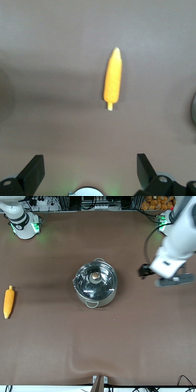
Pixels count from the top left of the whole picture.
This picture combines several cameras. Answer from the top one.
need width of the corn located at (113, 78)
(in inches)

approximately 2.1in

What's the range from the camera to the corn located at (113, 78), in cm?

approximately 51.7cm

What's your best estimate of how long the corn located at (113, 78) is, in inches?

approximately 8.4in

